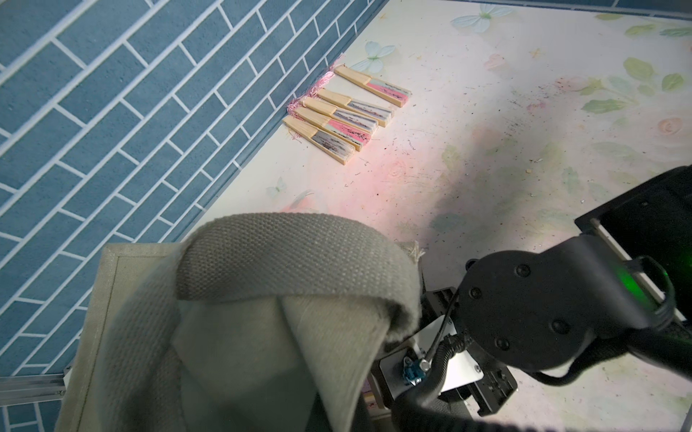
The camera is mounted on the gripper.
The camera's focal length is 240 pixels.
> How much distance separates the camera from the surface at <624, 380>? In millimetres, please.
258 mm
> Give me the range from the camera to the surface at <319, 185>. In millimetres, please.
466 mm
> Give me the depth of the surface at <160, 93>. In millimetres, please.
399 mm
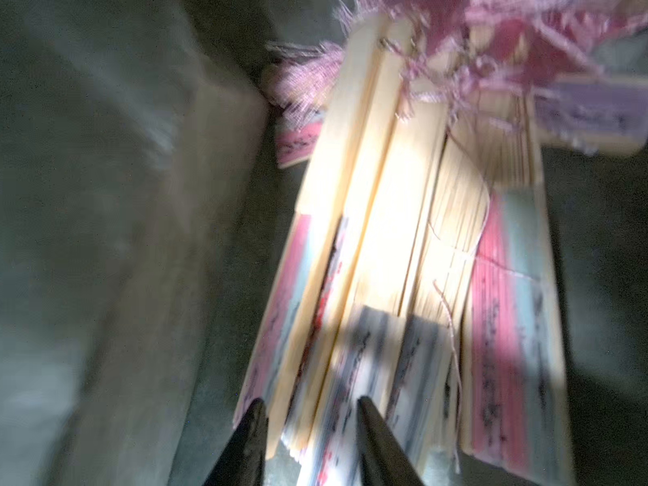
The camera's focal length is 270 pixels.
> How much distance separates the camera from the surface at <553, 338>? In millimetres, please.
111 mm
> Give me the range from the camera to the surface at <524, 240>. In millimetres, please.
121 mm
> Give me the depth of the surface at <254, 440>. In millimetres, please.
72 mm
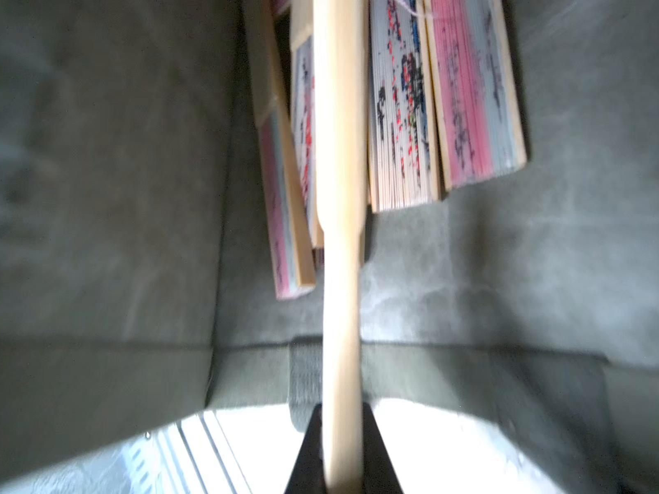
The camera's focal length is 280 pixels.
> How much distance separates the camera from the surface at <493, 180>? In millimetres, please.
122 mm
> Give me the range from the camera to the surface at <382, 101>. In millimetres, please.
145 mm
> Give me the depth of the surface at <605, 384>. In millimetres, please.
88 mm
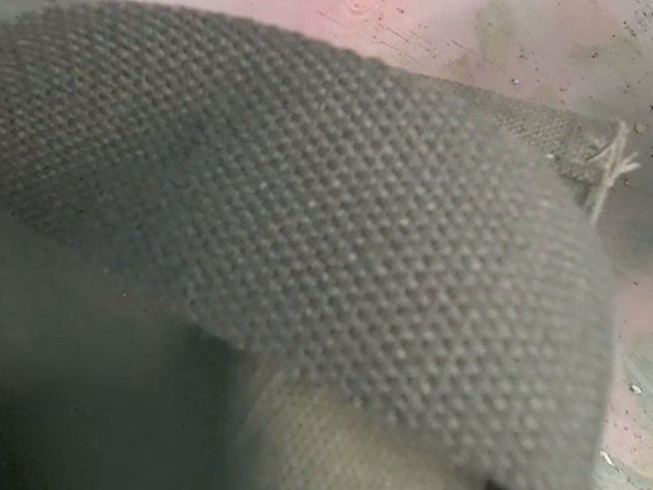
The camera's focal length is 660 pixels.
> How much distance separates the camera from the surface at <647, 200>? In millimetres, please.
432 mm
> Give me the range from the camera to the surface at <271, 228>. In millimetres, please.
60 mm
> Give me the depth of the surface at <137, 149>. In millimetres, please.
65 mm
